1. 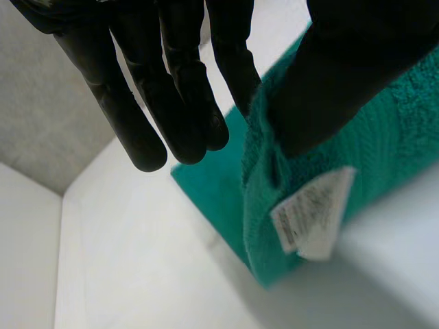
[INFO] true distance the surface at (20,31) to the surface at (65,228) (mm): 439
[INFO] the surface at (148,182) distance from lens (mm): 451
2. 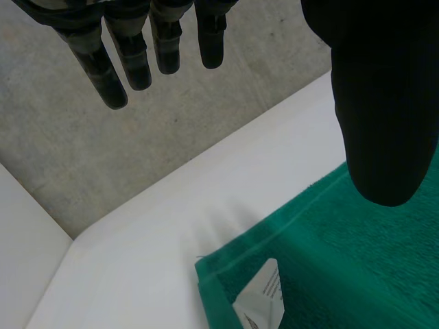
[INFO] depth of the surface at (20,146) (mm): 569
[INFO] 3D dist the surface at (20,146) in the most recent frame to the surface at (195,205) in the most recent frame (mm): 427
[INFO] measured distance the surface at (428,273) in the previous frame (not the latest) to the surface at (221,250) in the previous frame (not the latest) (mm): 165
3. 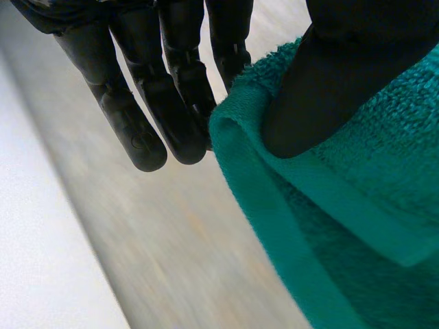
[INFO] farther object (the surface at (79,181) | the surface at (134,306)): surface at (79,181)
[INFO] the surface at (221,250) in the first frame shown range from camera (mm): 267
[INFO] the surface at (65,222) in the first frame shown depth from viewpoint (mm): 594
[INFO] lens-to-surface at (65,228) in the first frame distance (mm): 568
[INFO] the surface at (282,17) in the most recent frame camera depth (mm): 606
